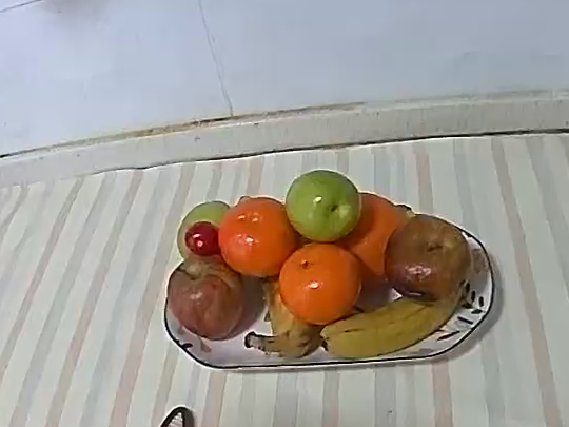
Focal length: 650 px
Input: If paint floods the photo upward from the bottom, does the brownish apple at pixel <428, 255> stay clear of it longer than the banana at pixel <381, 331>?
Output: Yes.
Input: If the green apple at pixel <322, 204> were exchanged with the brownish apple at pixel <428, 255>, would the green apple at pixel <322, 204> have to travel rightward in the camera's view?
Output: Yes.
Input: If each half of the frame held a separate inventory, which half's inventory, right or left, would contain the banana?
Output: Right.
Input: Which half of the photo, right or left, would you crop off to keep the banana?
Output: Left.
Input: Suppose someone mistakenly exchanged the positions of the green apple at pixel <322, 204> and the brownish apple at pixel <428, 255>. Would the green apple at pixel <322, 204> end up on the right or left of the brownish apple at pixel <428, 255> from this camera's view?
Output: Right.
